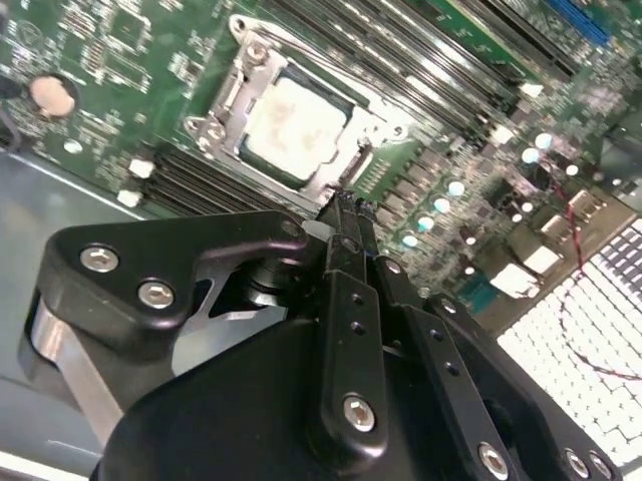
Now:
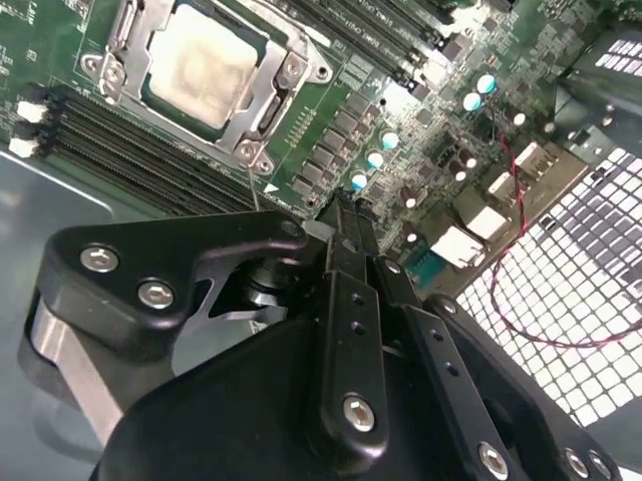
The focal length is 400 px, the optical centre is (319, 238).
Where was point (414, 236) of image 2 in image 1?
[472, 270]
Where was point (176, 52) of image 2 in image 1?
[273, 116]
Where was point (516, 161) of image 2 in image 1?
[569, 206]
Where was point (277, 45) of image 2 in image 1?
[362, 109]
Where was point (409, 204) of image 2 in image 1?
[469, 242]
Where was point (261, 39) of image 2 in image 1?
[348, 105]
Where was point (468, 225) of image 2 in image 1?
[524, 261]
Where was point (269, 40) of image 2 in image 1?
[355, 105]
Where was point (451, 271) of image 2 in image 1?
[505, 300]
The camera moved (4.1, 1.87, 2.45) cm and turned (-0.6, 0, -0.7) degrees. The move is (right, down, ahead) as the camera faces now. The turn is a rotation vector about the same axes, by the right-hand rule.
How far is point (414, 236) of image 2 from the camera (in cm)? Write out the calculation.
In image 1: (472, 270)
Lens distortion: small
Corrected for the turn = (472, 270) rotated by (0.6, 0, 0.7) degrees = (472, 268)
Parallax in x = 472 - 414 = 58 px
Pixels from centre = 472 - 319 = 153 px
Depth = (focal length * move right - pixels from centre * move ahead) / parallax = (400 * 4.1 - 153 * 2.45) / 58 = (1640 - 374.85) / 58 = 1265.15 / 58 = 21.8 cm
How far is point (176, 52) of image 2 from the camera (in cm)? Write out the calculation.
In image 1: (273, 116)
Lens distortion: small
Corrected for the turn = (273, 116) rotated by (0.6, 0, 0.7) degrees = (274, 111)
Parallax in x = 274 - 176 = 98 px
Pixels from centre = 274 - 319 = -45 px
Depth = (focal length * move right - pixels from centre * move ahead) / parallax = (400 * 4.1 - (-45) * 2.45) / 98 = (1640 - (-110.25)) / 98 = 1750.25 / 98 = 17.9 cm
